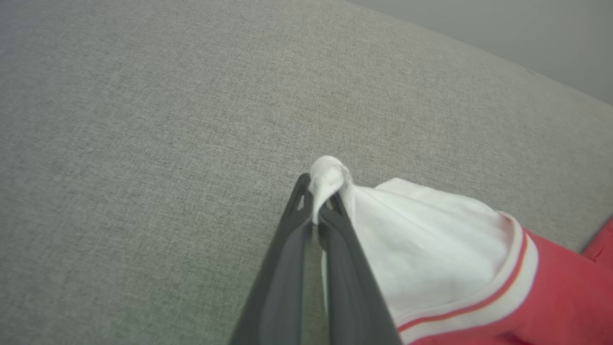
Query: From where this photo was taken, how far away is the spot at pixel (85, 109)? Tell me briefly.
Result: Its depth is about 14.5 cm.
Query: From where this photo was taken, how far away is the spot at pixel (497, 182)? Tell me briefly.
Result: About 17.5 cm from the camera.
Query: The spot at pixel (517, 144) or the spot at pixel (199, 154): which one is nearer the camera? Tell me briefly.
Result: Looks like the spot at pixel (199, 154).
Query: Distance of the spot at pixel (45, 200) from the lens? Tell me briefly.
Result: Maybe 11.7 cm.
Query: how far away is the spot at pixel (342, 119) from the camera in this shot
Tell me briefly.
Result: The depth is 17.8 cm.
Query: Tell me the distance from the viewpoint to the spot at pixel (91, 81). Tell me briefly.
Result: It's 15.7 cm away.
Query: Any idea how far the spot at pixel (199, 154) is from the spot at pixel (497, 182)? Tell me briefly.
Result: Just about 21.7 cm.
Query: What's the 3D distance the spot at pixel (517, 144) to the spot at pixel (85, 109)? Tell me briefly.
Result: Approximately 33.9 cm.
